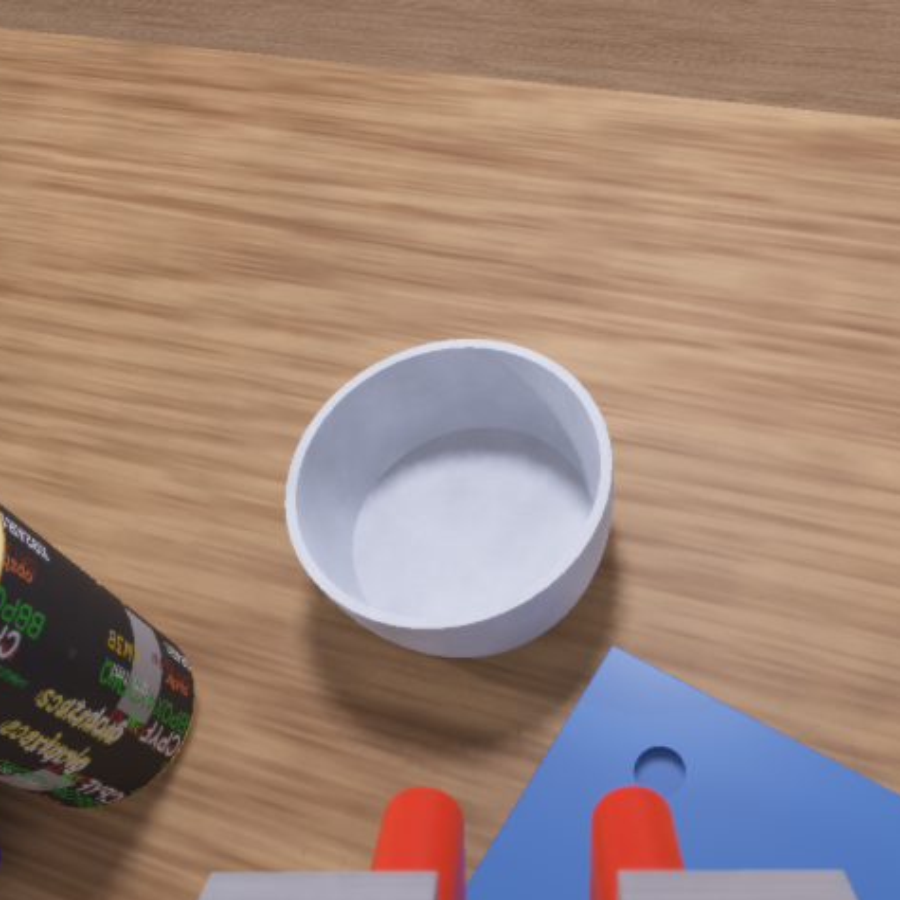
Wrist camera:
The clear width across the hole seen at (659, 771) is 16 millimeters.
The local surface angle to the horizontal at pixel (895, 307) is 0°.
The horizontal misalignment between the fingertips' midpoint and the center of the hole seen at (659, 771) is 65 millimeters.
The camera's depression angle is 55°.
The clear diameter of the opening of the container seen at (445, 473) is 103 millimeters.
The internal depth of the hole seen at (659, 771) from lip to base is 5 millimeters.
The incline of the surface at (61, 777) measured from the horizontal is 90°.
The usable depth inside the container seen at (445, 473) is 42 millimeters.
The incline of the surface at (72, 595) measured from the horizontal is 90°.
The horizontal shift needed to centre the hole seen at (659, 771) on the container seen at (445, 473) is 113 millimeters.
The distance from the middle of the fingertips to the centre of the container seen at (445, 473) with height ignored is 168 millimeters.
